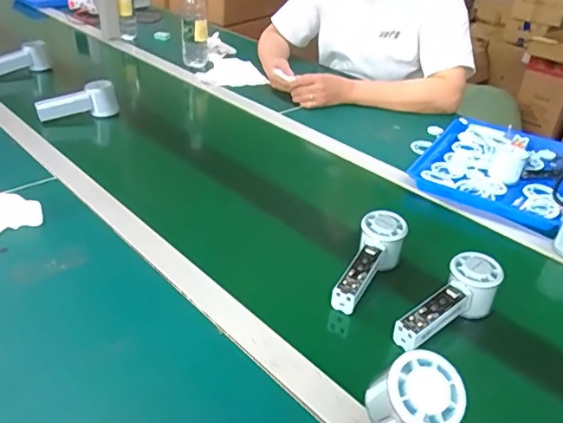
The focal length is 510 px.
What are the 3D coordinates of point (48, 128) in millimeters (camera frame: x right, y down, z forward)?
(-469, -166, 1016)

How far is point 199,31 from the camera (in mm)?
1284

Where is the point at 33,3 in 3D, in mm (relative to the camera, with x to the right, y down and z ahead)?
(-893, -750, 1823)

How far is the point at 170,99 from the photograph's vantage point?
1.42 meters

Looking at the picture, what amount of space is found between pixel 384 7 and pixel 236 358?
1029 millimetres

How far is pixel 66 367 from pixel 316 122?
76.4cm

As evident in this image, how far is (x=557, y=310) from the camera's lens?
28.97 inches

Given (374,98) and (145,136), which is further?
(145,136)

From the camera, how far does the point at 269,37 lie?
1380mm

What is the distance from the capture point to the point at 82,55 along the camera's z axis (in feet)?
6.09

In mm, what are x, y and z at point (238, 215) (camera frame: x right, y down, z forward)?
(-86, 8, 1010)

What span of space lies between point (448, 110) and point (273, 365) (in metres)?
0.85

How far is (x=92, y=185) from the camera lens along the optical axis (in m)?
0.79

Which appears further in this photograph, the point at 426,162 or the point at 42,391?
the point at 426,162

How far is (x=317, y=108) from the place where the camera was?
112.6cm

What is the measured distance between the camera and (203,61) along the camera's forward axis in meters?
1.36

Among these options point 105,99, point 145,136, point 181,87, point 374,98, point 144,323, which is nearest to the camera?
point 144,323

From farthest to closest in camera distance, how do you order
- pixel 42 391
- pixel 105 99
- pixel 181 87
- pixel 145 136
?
pixel 145 136 → pixel 181 87 → pixel 105 99 → pixel 42 391

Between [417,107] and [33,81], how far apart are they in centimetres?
93.4

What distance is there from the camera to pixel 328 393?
18.92 inches

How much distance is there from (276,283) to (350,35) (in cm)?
69.3

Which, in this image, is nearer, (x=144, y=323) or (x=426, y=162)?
(x=144, y=323)

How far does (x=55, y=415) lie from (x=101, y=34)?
4.329 feet
